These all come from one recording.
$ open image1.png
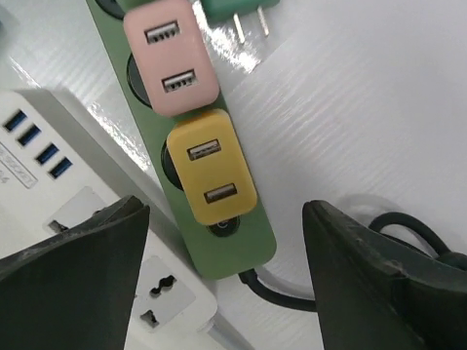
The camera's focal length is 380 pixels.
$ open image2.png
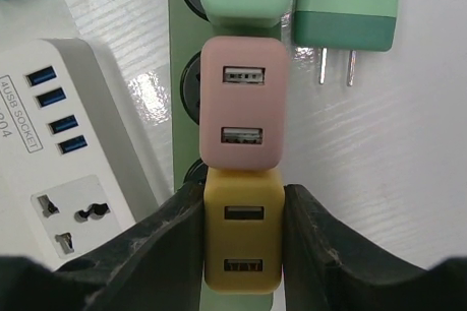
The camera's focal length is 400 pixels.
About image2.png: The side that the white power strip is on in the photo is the left.
